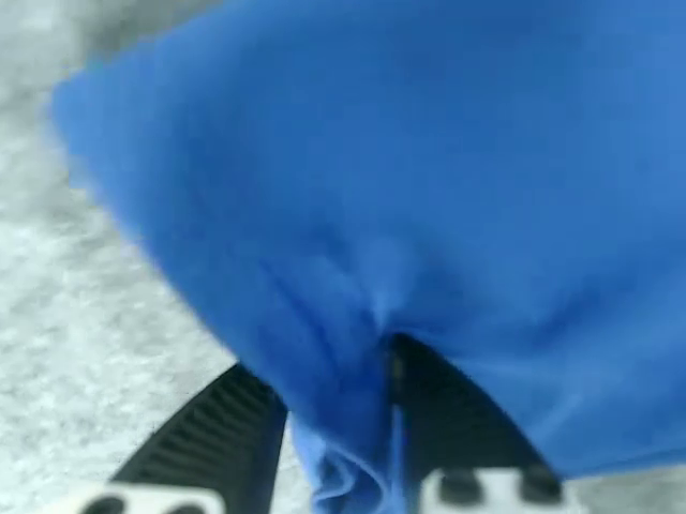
<question>Check whether pixel (104, 276) lies at a greater depth than pixel (230, 496). Write 1 for yes and 0 for no.</question>
<answer>1</answer>
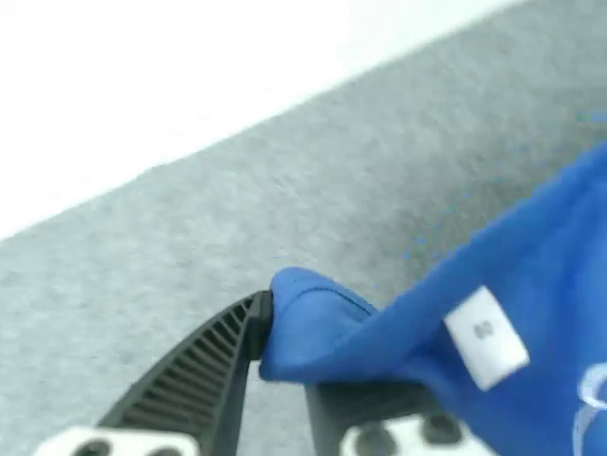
<question>Check whether pixel (217, 95) lies at a greater depth than pixel (455, 243). Write 1 for yes and 0 for no.</question>
<answer>1</answer>
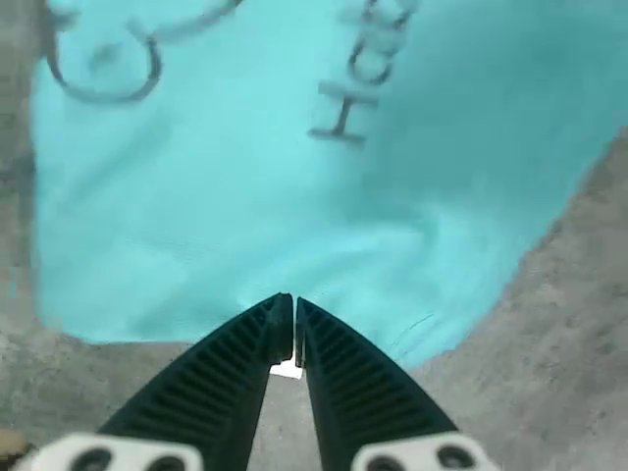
<question>Check whether pixel (473, 367) lies at a greater depth than pixel (556, 155). Write 1 for yes and 0 for no.</question>
<answer>1</answer>
